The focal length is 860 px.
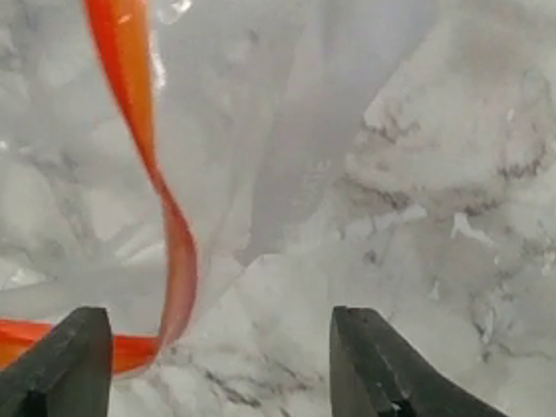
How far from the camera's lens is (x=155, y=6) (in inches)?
16.85

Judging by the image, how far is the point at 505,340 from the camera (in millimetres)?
301

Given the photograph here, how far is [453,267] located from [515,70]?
7.6 cm

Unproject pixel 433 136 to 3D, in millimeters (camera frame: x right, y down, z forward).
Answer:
(60, -28, 333)

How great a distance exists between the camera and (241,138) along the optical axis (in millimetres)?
378

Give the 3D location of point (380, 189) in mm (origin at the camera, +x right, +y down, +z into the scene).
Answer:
(40, -7, 340)

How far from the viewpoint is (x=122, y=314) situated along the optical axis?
398 mm

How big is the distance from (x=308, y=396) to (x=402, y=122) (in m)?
0.114

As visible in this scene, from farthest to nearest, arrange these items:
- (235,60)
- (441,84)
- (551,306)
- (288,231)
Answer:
(235,60)
(288,231)
(441,84)
(551,306)

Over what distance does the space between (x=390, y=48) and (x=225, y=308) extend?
0.421 ft

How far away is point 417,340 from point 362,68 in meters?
0.112

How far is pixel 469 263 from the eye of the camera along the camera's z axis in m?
0.314

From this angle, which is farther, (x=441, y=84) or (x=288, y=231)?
(x=288, y=231)

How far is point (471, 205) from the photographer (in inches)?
12.53

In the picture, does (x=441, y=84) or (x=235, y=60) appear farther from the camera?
(x=235, y=60)

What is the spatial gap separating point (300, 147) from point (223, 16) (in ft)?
0.276

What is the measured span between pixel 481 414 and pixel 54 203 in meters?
0.369

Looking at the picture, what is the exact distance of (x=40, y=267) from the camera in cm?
43.4

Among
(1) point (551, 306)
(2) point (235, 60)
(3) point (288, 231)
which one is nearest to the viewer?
(1) point (551, 306)

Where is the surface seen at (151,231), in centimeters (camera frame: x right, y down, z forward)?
(-5.9, 1.1, 40.0)

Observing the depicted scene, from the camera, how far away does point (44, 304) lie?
16.78 inches

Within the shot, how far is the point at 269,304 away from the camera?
1.167 feet
